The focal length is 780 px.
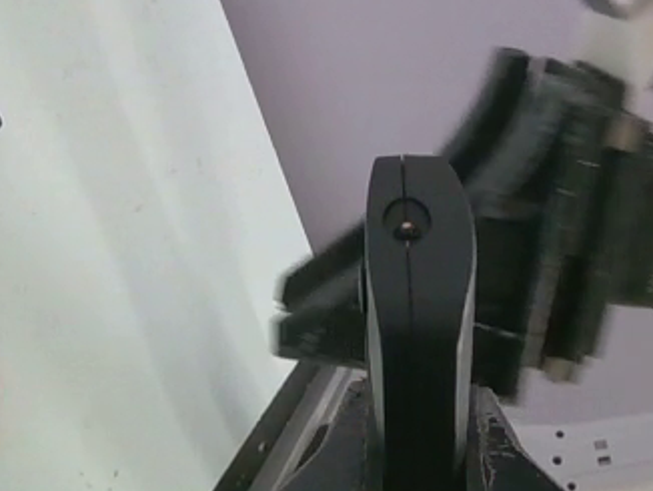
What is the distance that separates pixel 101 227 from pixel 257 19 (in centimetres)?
38.5

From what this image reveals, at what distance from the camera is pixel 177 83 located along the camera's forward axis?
57.6 cm

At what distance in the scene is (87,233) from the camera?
16.69 inches

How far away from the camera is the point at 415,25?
72.8cm

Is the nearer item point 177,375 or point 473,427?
point 473,427

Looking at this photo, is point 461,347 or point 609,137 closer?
point 461,347

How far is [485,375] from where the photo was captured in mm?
246

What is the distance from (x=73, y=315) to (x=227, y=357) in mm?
153

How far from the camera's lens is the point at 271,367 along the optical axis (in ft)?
1.927

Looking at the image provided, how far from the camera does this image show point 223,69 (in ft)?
2.188

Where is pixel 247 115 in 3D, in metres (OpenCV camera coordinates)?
(-0.065, -0.110, 0.687)

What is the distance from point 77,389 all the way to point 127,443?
0.139 ft

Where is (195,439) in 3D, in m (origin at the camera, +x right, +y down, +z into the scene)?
(-0.075, 0.113, 0.463)

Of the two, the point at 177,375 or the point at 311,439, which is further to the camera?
the point at 311,439

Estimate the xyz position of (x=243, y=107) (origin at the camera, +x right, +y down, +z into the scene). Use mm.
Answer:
(-68, -116, 683)

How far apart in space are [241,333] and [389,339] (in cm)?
47.4

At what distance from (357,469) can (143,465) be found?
336 mm

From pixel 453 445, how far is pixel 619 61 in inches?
6.67

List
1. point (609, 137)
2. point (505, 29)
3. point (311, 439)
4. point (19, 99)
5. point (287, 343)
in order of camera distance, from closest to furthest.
point (609, 137) → point (287, 343) → point (19, 99) → point (311, 439) → point (505, 29)

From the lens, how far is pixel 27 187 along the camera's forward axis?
39.1cm

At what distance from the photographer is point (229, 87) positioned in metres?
0.666

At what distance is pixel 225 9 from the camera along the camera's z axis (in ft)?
2.503

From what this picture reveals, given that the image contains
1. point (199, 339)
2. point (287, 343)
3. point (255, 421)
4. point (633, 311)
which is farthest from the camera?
point (633, 311)
